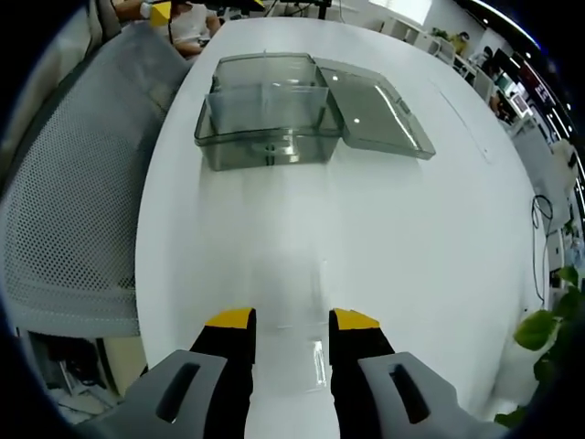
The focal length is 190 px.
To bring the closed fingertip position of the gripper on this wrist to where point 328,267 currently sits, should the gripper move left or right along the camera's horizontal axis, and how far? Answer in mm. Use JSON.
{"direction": "right", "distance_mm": 24}

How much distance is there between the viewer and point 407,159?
0.19 metres

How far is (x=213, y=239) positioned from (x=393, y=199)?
169 millimetres

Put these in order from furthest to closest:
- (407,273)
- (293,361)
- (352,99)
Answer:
(352,99) > (407,273) > (293,361)

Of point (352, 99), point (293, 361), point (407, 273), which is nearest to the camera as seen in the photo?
point (293, 361)

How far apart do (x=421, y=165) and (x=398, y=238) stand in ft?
0.36

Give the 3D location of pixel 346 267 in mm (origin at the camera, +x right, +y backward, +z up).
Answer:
(43, -148, -35)

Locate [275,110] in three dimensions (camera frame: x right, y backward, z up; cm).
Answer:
(-1.7, -16.4, 11.0)

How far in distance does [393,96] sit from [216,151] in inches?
9.33

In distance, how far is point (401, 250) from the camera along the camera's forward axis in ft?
0.51

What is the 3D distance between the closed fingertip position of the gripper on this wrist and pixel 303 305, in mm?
12

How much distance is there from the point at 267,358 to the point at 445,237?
0.697 ft

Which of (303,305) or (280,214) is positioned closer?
(303,305)

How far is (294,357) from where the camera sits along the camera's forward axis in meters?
0.12

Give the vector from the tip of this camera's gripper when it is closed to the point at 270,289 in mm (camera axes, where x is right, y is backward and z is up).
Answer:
(-21, -13, 12)

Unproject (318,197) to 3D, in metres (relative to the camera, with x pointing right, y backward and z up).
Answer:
(0.022, -0.166, 0.023)

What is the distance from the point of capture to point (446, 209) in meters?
0.18

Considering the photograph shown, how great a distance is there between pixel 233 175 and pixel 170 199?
66 mm

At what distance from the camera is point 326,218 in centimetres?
16.0

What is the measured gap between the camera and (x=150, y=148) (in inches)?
9.10

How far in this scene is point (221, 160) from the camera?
0.488 feet

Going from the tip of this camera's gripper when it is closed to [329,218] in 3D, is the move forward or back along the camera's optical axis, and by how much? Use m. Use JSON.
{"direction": "forward", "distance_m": 0.035}

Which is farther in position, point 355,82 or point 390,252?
point 355,82

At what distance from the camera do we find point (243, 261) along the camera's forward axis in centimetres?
14.3

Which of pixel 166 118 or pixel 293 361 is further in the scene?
pixel 166 118

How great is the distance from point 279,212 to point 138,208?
20.1cm

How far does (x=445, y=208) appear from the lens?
0.18 meters
